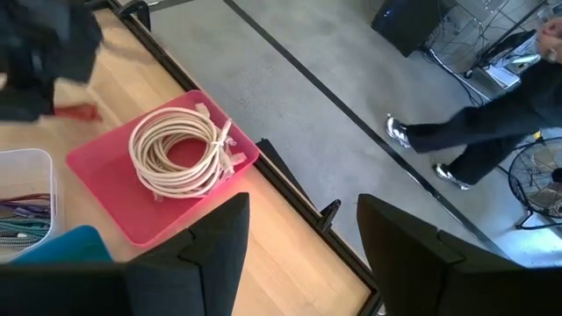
Need depth of the spot at <499, 246> from the camera.
About 1.89 m.

How far would I have to move to get from the spot at <172, 109> to the spot at <263, 125> in a straight line?
About 1.23 m.

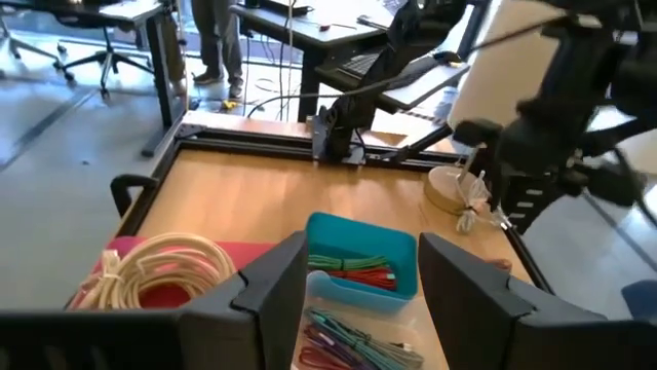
Need depth of the spot at <352, 36> from the camera.
About 1.15 m.

How far would I have to move to get from the spot at <596, 185> to the spot at <147, 187> in a straight line?
About 0.69 m.

